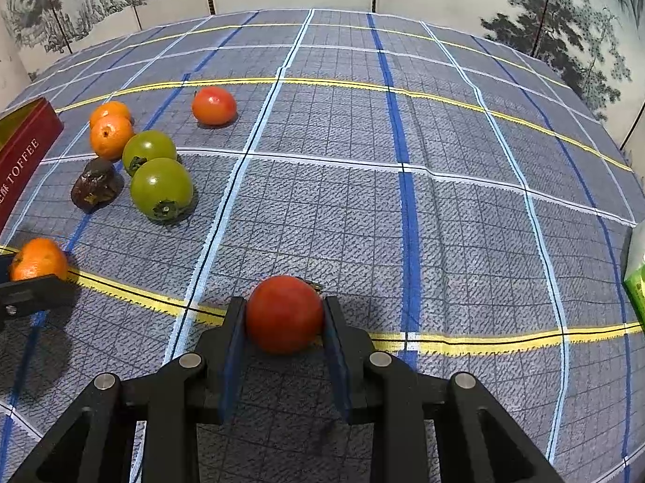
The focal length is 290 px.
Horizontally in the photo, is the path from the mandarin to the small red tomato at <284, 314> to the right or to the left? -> right
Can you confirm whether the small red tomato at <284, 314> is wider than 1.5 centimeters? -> yes
